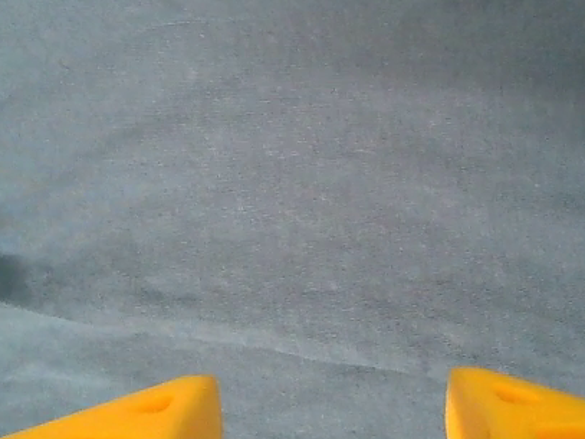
How far ahead of the fingertips, along the gripper's axis, is the cloth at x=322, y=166? [centimeters] Number only.
8.3
Alignment to the cloth, two components please: lateral and vertical. [centimeters] Number only. Count left and down as positive.
+0.2, -0.6
